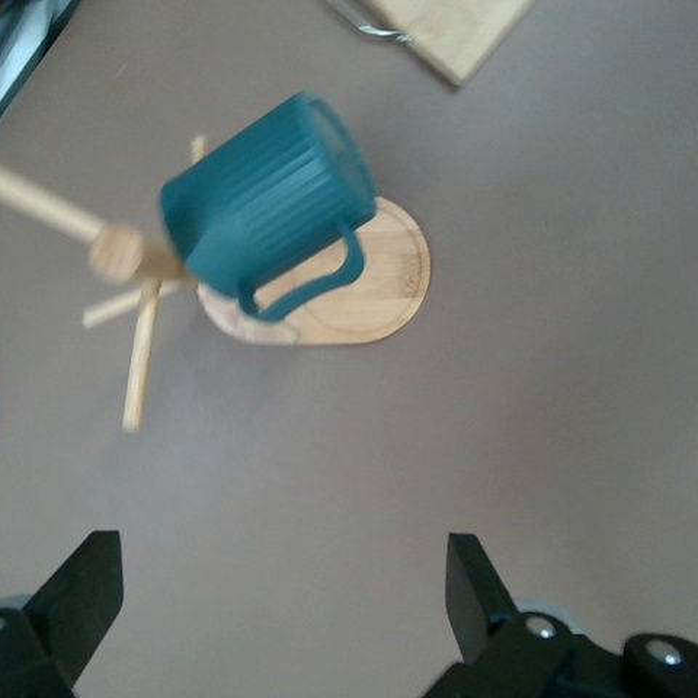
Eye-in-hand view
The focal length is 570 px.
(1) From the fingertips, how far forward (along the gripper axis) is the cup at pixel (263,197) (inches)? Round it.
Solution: Roughly 5 inches
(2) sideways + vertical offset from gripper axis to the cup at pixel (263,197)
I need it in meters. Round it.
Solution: 0.02 meters left, 0.13 meters up
